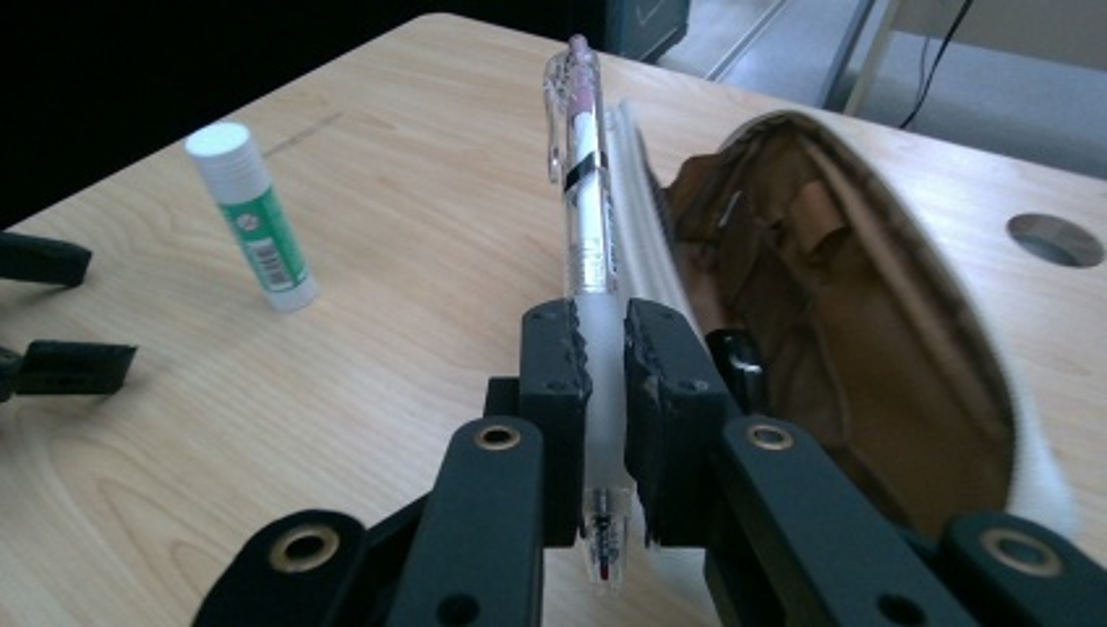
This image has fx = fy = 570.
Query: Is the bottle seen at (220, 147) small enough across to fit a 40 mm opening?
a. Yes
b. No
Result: a.
